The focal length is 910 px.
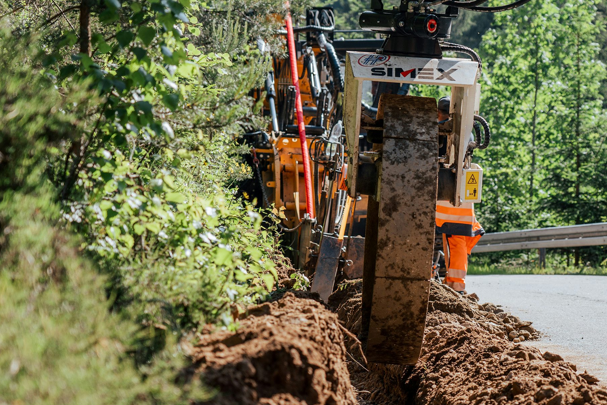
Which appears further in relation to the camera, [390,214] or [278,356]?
[390,214]

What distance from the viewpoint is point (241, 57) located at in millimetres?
7621

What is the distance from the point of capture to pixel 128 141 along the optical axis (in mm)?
4646

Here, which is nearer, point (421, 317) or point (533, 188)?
point (421, 317)

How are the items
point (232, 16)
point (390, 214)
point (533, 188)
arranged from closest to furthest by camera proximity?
point (390, 214)
point (232, 16)
point (533, 188)

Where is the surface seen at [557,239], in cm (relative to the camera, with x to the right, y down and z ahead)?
(580, 84, 2046)

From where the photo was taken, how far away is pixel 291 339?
3743 mm

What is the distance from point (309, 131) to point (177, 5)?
5.69 meters

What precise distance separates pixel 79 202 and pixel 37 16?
243cm

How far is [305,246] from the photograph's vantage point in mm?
7845

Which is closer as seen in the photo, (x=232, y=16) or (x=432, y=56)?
(x=432, y=56)

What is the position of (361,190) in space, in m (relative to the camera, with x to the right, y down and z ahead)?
(0.31, -0.07, 4.94)

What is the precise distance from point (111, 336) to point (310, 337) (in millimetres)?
1195

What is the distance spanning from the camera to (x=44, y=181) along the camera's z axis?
144 inches

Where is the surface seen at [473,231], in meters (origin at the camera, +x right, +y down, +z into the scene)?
(1.99, 0.34, 10.59)

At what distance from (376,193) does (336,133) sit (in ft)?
11.3

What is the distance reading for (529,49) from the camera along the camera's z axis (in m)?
31.0

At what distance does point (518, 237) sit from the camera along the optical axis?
22.0 metres

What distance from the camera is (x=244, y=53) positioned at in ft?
28.9

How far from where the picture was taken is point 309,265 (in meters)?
7.78

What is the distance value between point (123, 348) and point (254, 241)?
3.12 metres

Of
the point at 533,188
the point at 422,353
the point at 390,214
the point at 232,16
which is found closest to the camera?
the point at 390,214

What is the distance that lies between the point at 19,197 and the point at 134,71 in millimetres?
1159
